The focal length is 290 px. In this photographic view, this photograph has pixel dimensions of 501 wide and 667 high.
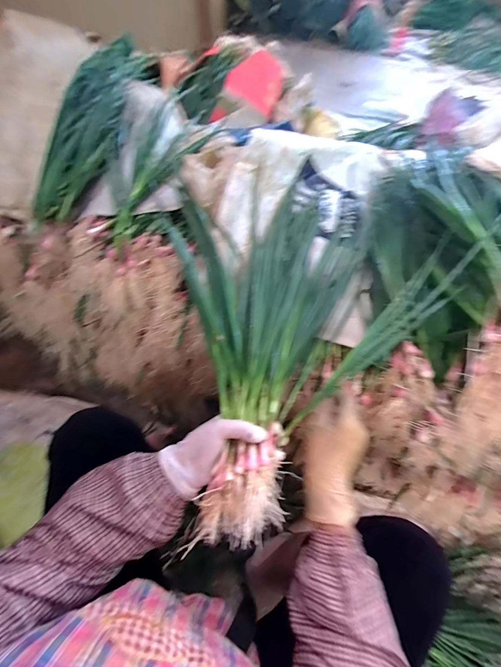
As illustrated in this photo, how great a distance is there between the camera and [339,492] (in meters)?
0.366

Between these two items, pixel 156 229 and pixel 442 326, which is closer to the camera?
pixel 442 326

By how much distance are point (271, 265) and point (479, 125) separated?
2.606ft

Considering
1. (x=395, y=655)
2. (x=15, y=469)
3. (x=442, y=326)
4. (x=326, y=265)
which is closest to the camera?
(x=395, y=655)

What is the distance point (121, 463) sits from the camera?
0.359 meters

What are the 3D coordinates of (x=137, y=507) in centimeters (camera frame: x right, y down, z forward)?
(-12.7, 19.7, 32.7)

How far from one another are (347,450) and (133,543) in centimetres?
27.7

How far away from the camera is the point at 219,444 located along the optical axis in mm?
358

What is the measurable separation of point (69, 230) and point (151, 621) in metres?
0.566

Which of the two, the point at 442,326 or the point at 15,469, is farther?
the point at 15,469

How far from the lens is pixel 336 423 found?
388mm

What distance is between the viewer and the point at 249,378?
405 mm

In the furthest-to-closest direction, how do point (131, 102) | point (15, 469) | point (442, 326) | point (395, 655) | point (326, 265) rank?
point (15, 469) → point (131, 102) → point (326, 265) → point (442, 326) → point (395, 655)

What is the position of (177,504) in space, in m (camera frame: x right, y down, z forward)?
(-0.087, 0.206, 0.349)

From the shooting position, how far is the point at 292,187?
1.935ft

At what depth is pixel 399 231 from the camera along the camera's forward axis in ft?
1.773

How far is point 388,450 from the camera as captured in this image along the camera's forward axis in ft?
1.601

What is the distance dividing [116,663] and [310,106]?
134.4 centimetres

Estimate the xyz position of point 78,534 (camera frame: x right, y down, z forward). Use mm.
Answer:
(-194, 227, 328)

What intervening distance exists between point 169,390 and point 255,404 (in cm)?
27.5

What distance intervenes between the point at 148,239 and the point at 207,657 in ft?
1.767

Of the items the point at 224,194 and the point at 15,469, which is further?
the point at 15,469

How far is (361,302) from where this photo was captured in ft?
1.772
